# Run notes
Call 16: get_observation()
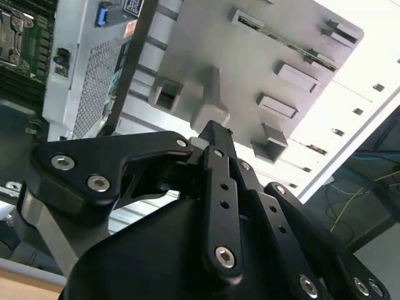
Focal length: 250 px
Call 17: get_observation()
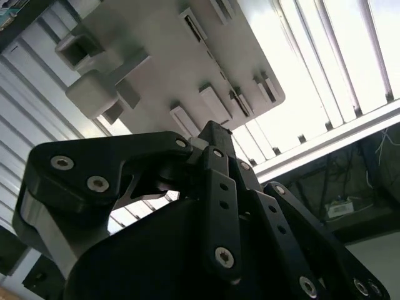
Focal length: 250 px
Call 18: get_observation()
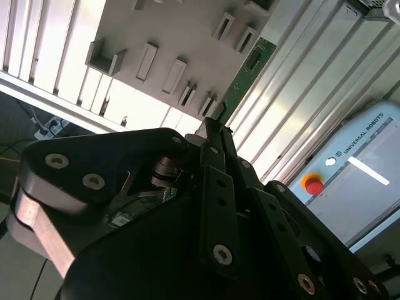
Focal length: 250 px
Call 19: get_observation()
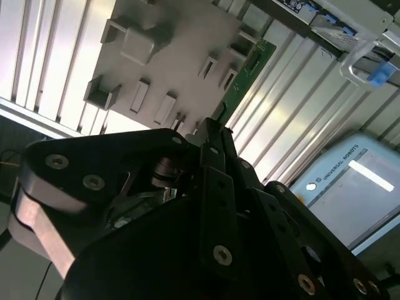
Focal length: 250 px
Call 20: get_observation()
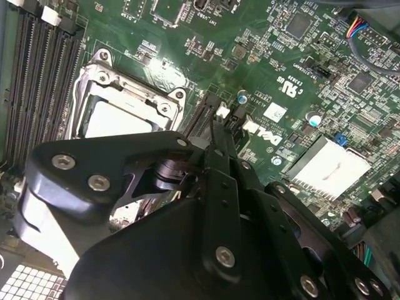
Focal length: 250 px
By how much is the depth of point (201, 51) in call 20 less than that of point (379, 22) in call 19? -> 3.8 centimetres
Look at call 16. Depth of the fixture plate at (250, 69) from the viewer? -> approx. 32.7 centimetres
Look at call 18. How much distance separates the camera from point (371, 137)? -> approx. 39.6 centimetres
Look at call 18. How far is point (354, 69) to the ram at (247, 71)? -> approx. 30.0 centimetres
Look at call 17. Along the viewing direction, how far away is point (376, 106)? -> approx. 32.8 centimetres
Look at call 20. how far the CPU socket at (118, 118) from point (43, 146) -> approx. 10.6 centimetres
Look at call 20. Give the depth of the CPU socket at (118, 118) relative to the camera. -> approx. 18.0 centimetres
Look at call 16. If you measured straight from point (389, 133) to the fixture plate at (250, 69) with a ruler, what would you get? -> approx. 124.8 centimetres
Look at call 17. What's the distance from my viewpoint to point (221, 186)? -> approx. 9.6 centimetres
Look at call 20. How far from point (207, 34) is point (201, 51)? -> approx. 1.1 centimetres
